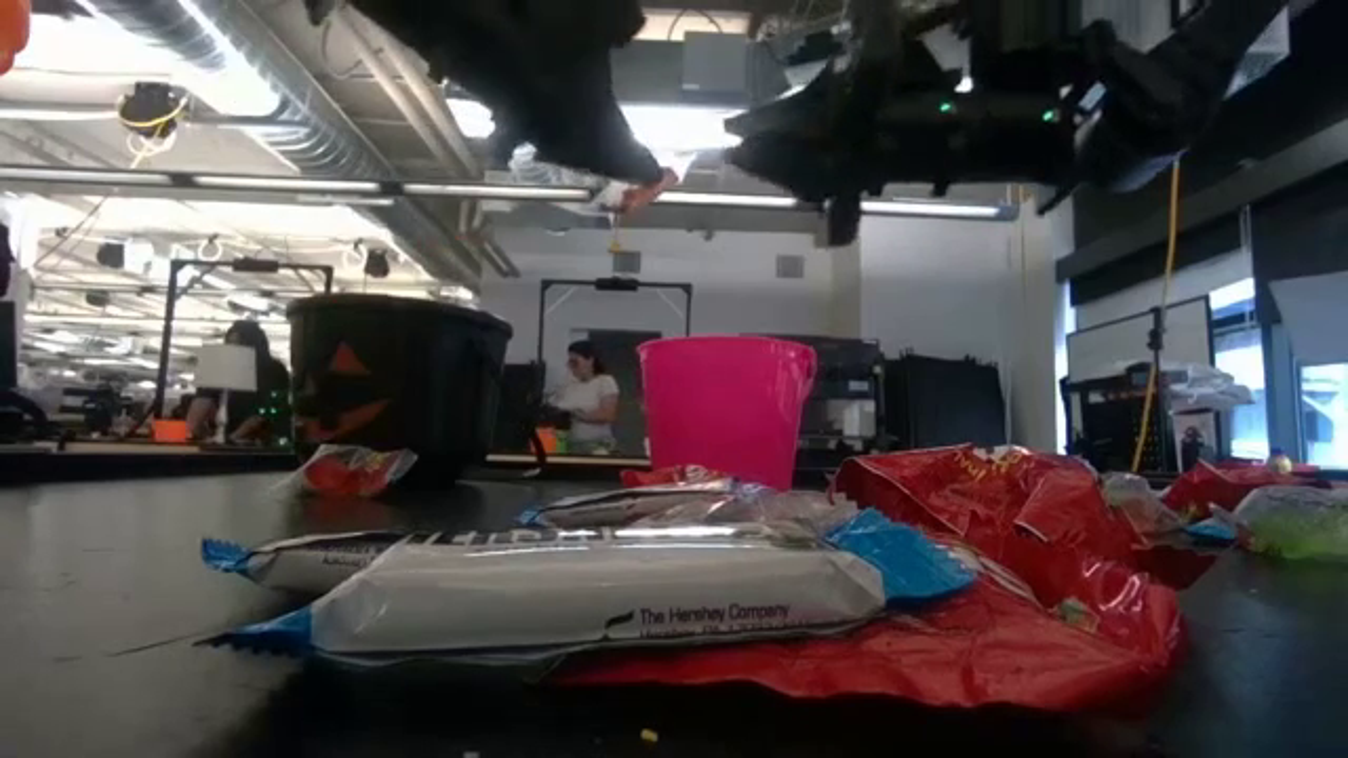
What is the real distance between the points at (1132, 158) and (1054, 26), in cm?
9.4
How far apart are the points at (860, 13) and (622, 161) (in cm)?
15.8
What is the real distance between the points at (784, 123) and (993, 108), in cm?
12.3
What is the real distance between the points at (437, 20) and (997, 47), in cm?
32.8
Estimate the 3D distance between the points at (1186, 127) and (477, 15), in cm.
39.7
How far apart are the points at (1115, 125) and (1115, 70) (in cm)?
3.0
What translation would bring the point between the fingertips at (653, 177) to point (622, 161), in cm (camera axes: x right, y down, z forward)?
-1.9, -0.4, -2.3
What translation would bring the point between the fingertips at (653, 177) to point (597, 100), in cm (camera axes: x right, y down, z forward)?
-3.3, -3.5, -4.1
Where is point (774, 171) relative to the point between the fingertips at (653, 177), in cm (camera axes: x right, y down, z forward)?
8.0, -0.6, 0.6
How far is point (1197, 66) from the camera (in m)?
0.39
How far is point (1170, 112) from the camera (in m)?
0.38
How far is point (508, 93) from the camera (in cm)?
38.5
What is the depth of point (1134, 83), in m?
0.39
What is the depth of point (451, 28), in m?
0.37
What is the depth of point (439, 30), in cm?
36.9
